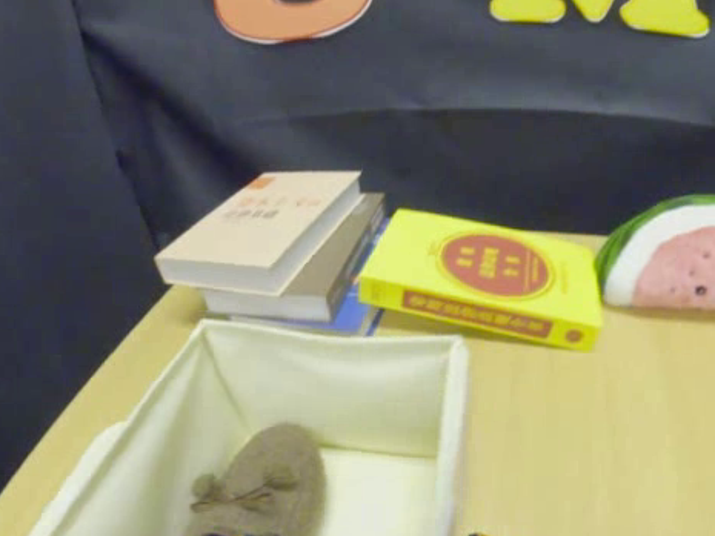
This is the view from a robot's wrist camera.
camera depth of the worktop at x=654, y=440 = 357 mm
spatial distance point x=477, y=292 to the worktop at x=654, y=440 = 248 mm
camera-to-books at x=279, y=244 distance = 540 mm
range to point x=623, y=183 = 748 mm
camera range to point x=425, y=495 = 335 mm
